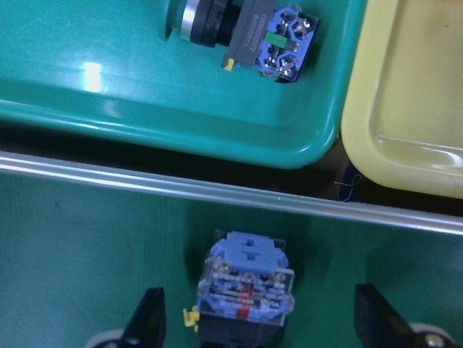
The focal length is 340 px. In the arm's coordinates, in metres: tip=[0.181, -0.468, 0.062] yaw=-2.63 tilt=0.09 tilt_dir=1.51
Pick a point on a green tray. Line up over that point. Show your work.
Green tray: pixel (97, 68)
Spot straight below the gripper: (257, 295)
Error right in the picture ≈ -0.094 m
Error up in the picture ≈ 0.114 m
Picture right, in the arm's axes = (cos(yaw), sin(yaw)) = (cos(-2.63), sin(-2.63)) = (-0.872, -0.490)
Picture up, in the arm's axes = (-sin(yaw), cos(yaw)) = (0.490, -0.872)
Move = error right * picture right + error up * picture up = -0.094 * (-0.872, -0.490) + 0.114 * (0.490, -0.872) = (0.138, -0.053) m
New position = tip + move = (0.181, -0.468) + (0.138, -0.053) = (0.319, -0.521) m
Length of the move = sqrt(0.138^2 + (-0.053)^2) = 0.148 m
Already lined up (within 0.02 m)? 0.148 >= 0.02, so no
